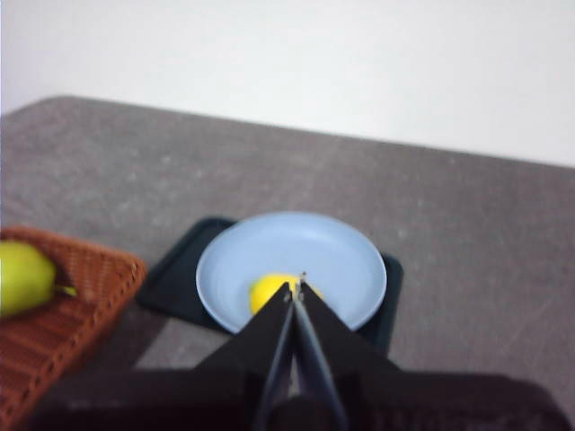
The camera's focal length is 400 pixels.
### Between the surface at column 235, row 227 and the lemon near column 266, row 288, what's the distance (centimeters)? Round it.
13 cm

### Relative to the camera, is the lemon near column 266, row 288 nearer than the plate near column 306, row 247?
yes

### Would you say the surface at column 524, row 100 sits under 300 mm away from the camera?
no

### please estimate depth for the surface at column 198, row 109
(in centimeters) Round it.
85 cm

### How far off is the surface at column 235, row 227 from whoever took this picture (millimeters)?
484 mm

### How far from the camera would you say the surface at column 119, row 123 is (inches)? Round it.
32 in

